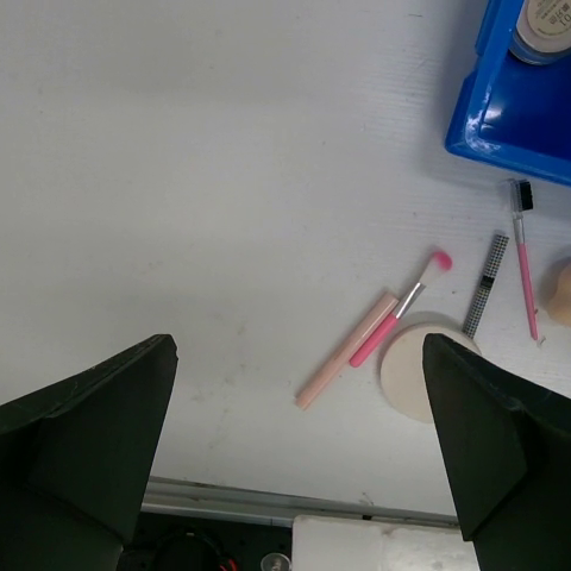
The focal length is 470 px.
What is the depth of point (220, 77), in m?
0.364
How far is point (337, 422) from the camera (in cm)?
42.4
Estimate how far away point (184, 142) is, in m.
0.377
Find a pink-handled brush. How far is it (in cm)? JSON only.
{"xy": [441, 262], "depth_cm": 38.2}
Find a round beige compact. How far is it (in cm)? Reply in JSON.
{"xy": [401, 371], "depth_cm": 40.2}
